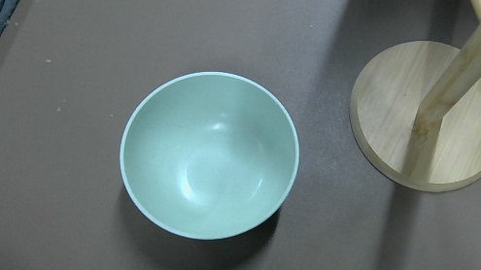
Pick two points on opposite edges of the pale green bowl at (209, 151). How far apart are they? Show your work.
True span: about 13.3 cm
Edges: (120, 155), (297, 155)
Apparent span = 297 - 120 = 177 px
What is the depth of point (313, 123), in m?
0.416
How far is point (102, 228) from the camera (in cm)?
37.4
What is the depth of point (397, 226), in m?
0.397
